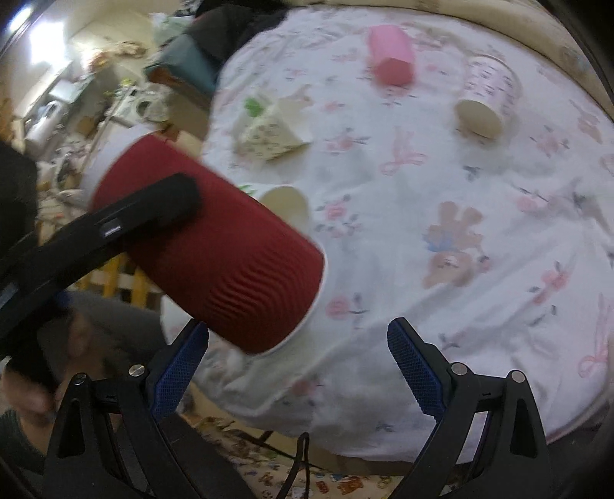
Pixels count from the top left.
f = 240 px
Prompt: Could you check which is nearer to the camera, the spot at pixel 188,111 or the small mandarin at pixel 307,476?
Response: I don't see the small mandarin anywhere in the frame.

Prompt: Which one is closer up, the spot at pixel 430,76 or the spot at pixel 150,218?
Response: Between the spot at pixel 430,76 and the spot at pixel 150,218, the one that comes first in depth is the spot at pixel 150,218.

Prompt: Is the spot at pixel 479,322 further back in the scene than the spot at pixel 245,88? Write 1 for yes and 0 for no.
Response: 0

Prompt: What's the z-distance of the red ribbed cup at pixel 215,246 from the camera? Round it.
Response: In camera coordinates, the red ribbed cup at pixel 215,246 has a depth of 9 cm.

